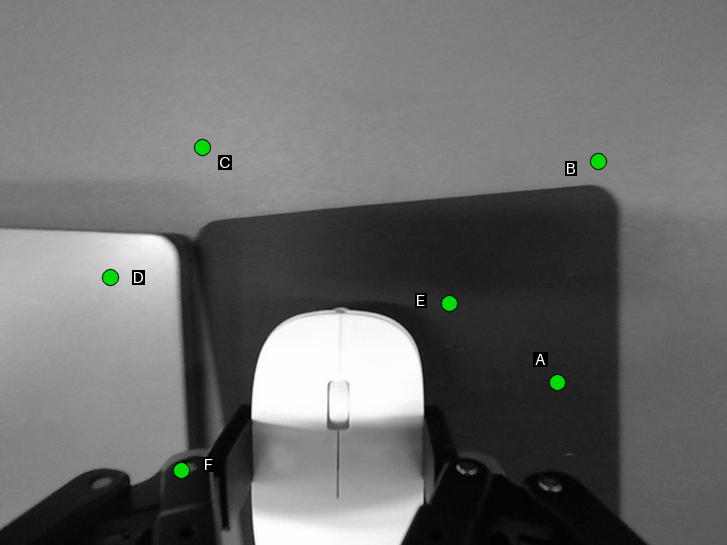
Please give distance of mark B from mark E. A string stretched from mark B to mark E would measure 7.6 centimeters.
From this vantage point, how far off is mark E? The range from the camera to mark E is 17.2 centimeters.
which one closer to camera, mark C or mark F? Out of mark C and mark F, closest to the camera is mark F.
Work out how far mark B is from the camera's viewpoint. Judging by eye, mark B is 16.1 centimeters from the camera.
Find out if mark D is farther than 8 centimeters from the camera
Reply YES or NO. YES.
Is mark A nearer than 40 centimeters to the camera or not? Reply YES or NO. YES.
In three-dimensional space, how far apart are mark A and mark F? Going straight from mark A to mark F covers 13.8 centimeters.
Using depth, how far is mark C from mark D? A string stretched from mark C to mark D would measure 6.2 centimeters.
